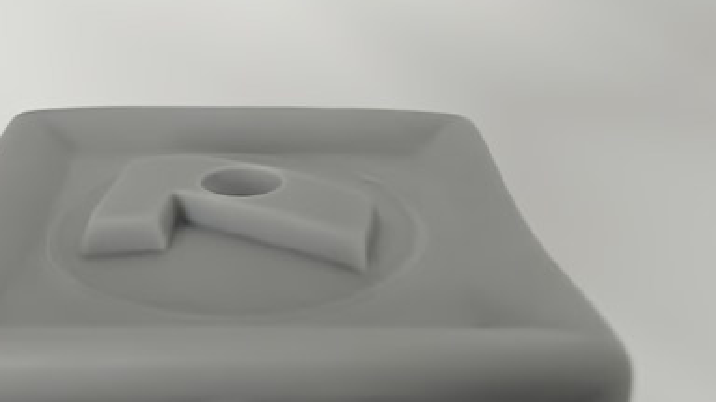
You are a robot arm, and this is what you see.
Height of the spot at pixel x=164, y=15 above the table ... 0cm.
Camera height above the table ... 26cm.
